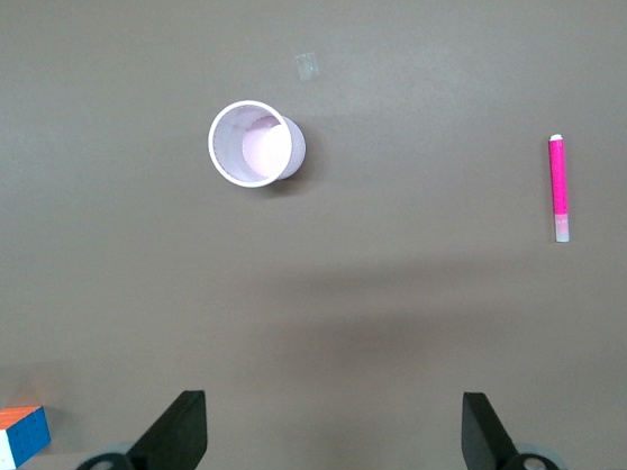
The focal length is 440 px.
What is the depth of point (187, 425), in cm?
13.5
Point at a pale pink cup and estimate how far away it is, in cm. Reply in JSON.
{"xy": [255, 144], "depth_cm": 55.0}
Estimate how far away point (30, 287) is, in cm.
61.0
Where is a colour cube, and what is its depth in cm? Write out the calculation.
Location: (20, 433)
Opposite edges: (25, 406), (25, 462)
Span in pixels = 462 - 406 = 56 px
Real span ≈ 7.6 cm
Depth = focal length * real span / span in pixels = 440 * 7.6 / 56 = 59.7 cm
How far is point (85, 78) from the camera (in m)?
0.56
